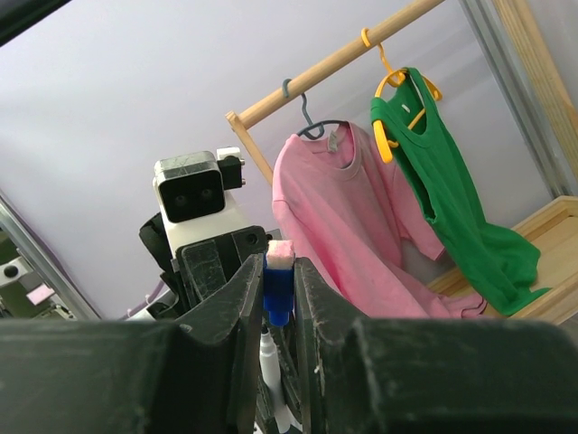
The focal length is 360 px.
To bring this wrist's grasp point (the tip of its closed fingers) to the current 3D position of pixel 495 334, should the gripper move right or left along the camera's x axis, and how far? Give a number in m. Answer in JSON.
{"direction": "right", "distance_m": 0.022}

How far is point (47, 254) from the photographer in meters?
0.707

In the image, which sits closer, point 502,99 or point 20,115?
point 20,115

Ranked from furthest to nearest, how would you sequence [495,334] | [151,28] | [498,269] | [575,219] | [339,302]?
[575,219] > [151,28] > [498,269] > [339,302] > [495,334]

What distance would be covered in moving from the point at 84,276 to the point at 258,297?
0.763 meters

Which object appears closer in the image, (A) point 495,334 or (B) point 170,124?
(A) point 495,334

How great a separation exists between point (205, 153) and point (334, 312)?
182mm

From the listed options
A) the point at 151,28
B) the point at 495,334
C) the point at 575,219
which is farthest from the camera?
the point at 575,219

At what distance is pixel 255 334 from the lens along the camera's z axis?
0.312 ft

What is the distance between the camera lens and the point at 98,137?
2.289 ft

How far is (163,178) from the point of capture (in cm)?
22.3

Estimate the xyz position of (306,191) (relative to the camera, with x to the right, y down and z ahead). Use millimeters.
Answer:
(33, -43, 515)

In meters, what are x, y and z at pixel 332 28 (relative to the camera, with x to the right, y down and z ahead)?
(0.097, -0.384, 0.703)

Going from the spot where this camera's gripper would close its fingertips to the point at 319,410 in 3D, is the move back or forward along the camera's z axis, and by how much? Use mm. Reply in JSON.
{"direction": "back", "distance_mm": 84}

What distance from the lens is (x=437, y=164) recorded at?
59.6 centimetres

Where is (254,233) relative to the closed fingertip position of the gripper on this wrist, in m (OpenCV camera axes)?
(-0.018, -0.009, 0.089)

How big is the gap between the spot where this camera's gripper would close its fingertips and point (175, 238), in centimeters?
12.3

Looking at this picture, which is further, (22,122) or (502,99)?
(502,99)

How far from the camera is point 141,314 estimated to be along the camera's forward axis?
1.433 feet

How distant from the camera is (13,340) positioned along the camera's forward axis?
33mm

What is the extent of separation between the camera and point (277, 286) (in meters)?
0.133

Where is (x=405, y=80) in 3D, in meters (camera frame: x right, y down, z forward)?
(0.232, -0.269, 0.672)

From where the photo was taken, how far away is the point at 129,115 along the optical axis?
696 mm

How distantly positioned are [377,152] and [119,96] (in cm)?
52.6

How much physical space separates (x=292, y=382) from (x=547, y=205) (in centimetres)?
87.0

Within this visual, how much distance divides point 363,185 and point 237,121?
0.255 m

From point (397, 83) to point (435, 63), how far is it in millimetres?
226
